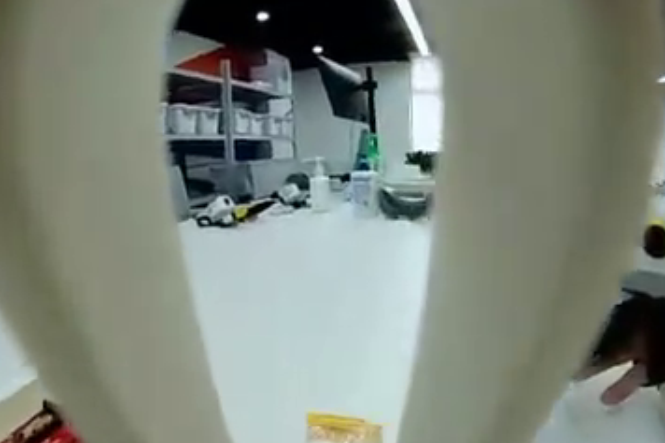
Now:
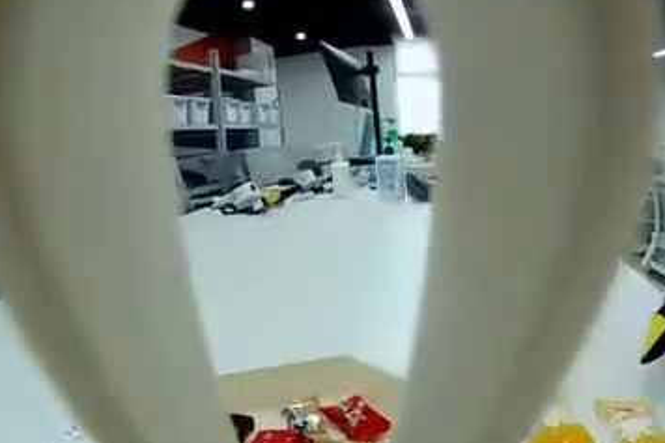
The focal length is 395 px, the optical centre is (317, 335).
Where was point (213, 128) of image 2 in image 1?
[222, 138]
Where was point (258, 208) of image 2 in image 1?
[228, 222]
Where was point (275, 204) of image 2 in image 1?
[245, 219]
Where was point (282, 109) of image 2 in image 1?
[296, 122]
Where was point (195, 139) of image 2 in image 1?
[204, 148]
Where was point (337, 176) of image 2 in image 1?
[316, 191]
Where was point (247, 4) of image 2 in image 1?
[261, 16]
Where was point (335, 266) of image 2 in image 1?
[252, 281]
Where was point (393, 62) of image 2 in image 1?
[408, 79]
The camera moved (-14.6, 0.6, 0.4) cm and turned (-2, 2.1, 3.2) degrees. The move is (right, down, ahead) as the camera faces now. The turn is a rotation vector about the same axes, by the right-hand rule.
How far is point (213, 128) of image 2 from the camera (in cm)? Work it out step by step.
Same point in image 1: (222, 138)
Lens distortion: too large to triangulate
Depth ≈ 294.7 cm
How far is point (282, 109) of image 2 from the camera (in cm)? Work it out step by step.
Same point in image 1: (296, 122)
Lens distortion: too large to triangulate
Depth ≈ 403.0 cm
